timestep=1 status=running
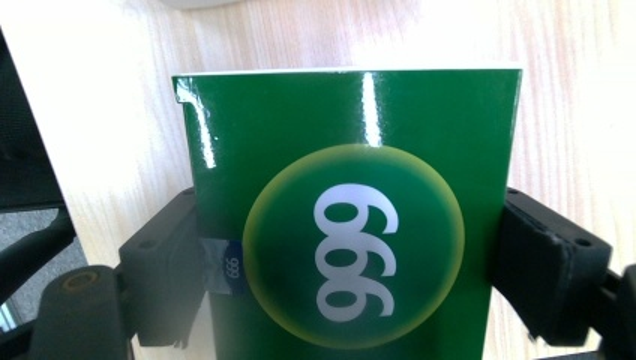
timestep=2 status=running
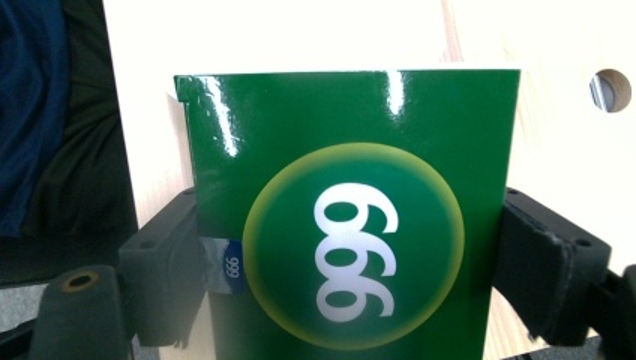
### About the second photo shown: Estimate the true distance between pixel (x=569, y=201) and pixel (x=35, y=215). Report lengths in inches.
about 22.8 inches

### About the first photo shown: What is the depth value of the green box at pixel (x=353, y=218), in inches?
about 3.0 inches

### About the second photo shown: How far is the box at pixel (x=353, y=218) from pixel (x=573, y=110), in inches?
about 15.0 inches

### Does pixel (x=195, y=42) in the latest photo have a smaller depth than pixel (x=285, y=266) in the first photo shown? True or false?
false

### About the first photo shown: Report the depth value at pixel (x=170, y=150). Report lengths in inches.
about 7.9 inches

